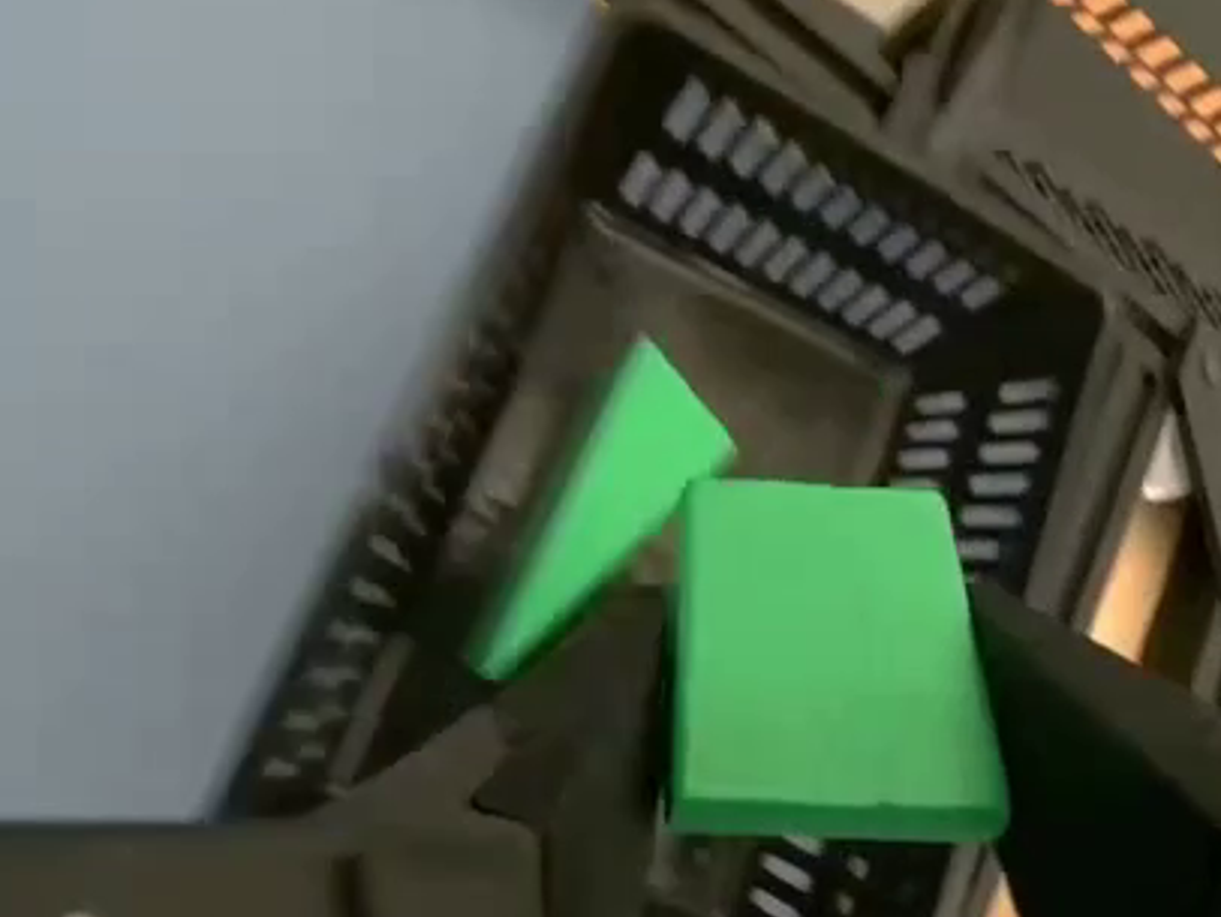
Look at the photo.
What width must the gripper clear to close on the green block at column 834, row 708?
2.9 cm or so.

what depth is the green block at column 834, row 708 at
The depth is 8.9 cm.

